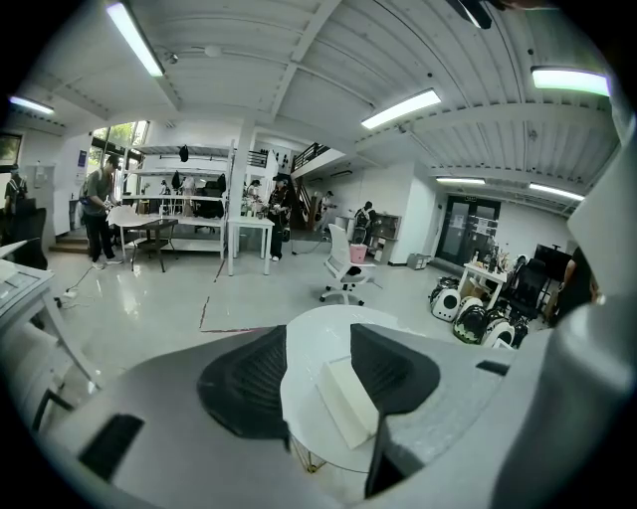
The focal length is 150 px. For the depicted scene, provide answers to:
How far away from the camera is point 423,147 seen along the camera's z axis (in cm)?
246.5

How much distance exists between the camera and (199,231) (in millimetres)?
2747

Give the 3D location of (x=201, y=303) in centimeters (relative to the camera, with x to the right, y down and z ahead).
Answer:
(-119.0, 50.8, 123.6)

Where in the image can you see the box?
[348,399]

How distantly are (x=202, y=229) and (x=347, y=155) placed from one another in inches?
156.80

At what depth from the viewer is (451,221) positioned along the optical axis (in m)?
4.43

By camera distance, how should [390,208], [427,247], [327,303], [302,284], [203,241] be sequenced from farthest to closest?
1. [427,247]
2. [390,208]
3. [203,241]
4. [302,284]
5. [327,303]

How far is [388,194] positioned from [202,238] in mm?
4634

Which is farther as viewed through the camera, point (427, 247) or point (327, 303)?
point (427, 247)

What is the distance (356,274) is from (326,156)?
4.28 metres

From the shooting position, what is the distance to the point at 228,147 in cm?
187.7

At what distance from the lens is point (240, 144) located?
2290 mm

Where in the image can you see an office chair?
(343, 269)

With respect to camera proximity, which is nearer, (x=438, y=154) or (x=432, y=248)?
(x=438, y=154)

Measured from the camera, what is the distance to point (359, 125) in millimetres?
2418

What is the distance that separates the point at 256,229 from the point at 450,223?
20.735 feet

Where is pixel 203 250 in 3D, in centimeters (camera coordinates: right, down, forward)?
(-201.6, -5.3, 221.6)

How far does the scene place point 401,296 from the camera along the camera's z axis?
2.16 meters

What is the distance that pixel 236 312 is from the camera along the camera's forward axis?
1.27 meters
